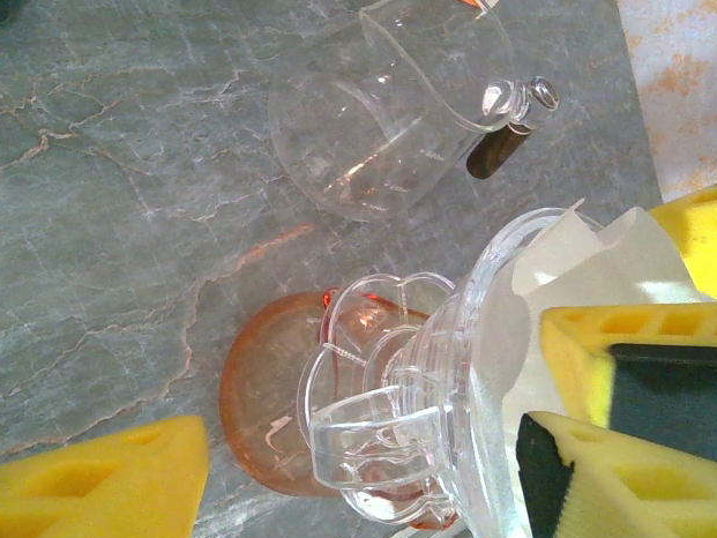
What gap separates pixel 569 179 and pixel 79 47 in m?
0.424

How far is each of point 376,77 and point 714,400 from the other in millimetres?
292

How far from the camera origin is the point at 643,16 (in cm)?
63.2

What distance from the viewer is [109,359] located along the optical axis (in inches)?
7.90

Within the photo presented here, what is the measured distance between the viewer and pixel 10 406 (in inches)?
7.02

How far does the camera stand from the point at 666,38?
0.614m

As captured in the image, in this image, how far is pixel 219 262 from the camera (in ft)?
0.776

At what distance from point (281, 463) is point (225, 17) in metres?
0.252

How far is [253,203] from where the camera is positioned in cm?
25.3

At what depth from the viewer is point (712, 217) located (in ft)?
0.511

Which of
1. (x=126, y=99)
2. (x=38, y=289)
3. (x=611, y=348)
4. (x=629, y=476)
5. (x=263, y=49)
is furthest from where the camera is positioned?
(x=263, y=49)

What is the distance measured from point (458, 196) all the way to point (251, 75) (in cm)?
17.7

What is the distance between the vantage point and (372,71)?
32.2 centimetres

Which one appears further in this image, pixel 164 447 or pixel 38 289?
pixel 38 289

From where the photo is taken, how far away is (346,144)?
0.298 metres

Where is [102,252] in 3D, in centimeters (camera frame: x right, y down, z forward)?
(-11.7, -0.8, 20.6)

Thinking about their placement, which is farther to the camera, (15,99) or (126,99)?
(126,99)

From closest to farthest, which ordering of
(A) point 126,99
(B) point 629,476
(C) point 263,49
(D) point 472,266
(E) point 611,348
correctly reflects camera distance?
(B) point 629,476 < (E) point 611,348 < (A) point 126,99 < (C) point 263,49 < (D) point 472,266

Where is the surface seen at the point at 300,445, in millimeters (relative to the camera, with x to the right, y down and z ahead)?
(-31, 96, 246)

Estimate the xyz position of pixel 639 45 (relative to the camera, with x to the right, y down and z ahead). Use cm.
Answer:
(39.9, -31.8, 64.1)

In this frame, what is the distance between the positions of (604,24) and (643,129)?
0.142 meters

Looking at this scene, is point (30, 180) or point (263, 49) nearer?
point (30, 180)

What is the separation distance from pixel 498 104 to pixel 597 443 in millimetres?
202
